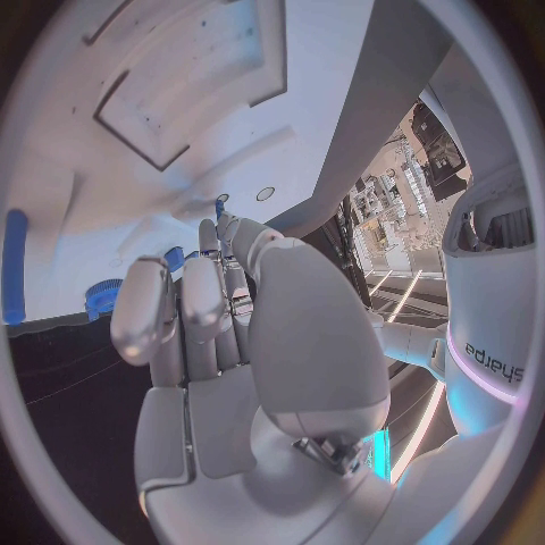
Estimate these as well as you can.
What's the camera depth reading for pixel <177, 241>?
About 6.0 in.
So how far away from us is pixel <234, 158> in this picture?
About 3.8 in.
Pixel <257, 203> closer than 10 in to the lens? True or false?
True.
